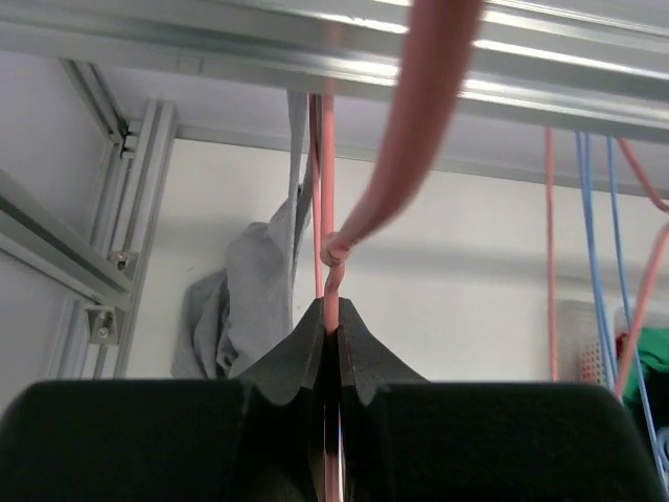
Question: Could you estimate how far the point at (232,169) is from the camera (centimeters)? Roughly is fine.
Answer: About 64 centimeters from the camera.

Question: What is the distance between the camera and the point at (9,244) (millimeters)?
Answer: That's 281 millimeters.

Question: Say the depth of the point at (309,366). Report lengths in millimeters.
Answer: I'd say 85 millimeters.

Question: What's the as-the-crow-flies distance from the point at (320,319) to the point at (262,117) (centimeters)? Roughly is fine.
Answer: About 58 centimeters.

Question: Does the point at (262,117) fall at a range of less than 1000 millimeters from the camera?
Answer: yes

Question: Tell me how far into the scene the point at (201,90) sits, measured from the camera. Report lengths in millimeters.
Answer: Close to 588 millimeters.

